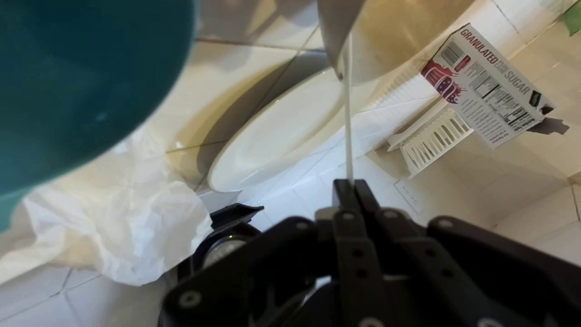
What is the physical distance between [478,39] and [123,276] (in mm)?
517

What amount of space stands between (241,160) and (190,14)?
0.879 ft

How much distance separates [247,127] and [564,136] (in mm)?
1280

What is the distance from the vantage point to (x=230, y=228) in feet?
1.744

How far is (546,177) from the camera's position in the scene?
3.848 ft

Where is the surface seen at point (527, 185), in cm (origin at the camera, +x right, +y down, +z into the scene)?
(86.0, 7.8, 121.5)

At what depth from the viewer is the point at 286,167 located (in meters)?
0.451

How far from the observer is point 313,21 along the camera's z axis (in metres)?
0.236

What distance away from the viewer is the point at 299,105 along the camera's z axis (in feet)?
1.086

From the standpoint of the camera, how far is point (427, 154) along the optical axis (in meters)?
1.066

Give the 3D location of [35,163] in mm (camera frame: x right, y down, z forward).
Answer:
(-75, 0, 98)

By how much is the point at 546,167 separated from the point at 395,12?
126.5 cm

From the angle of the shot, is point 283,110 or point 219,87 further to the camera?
point 283,110

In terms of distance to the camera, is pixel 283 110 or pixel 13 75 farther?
pixel 283 110

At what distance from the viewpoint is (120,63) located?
3.76 inches

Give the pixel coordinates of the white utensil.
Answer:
(347, 108)

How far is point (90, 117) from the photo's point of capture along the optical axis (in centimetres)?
10.1

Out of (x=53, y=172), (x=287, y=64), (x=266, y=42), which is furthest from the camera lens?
(x=287, y=64)
